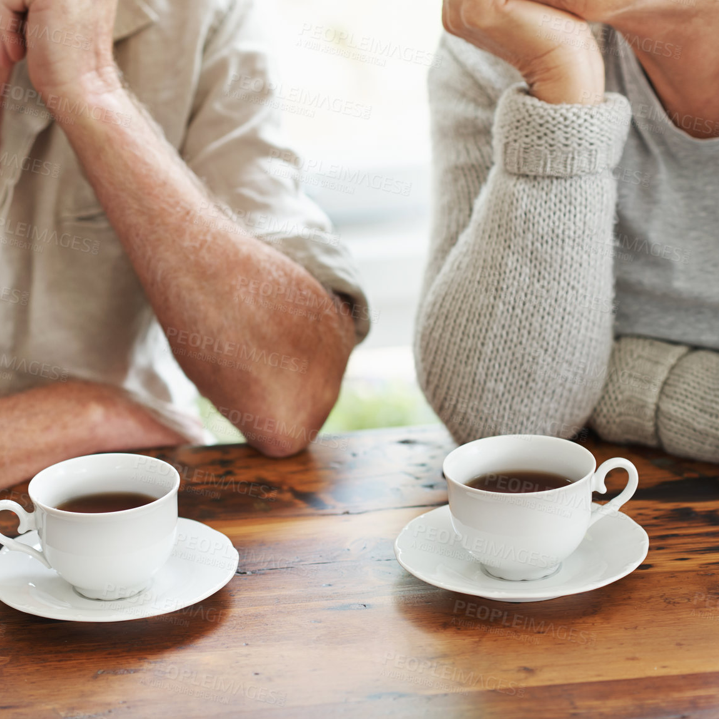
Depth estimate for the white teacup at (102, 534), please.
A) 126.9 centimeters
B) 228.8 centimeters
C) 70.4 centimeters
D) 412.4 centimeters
C)
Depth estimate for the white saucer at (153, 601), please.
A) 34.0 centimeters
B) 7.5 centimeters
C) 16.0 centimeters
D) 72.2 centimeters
D)
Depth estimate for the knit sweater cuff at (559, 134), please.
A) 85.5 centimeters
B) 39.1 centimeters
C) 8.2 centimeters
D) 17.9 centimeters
A)
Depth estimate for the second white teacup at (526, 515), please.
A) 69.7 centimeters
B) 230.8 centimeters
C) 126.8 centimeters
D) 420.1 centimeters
A)
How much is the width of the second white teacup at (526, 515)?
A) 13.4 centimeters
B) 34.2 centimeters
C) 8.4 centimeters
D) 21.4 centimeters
C)
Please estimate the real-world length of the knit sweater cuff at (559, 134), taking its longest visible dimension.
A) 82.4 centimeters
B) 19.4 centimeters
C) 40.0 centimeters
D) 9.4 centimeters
D)
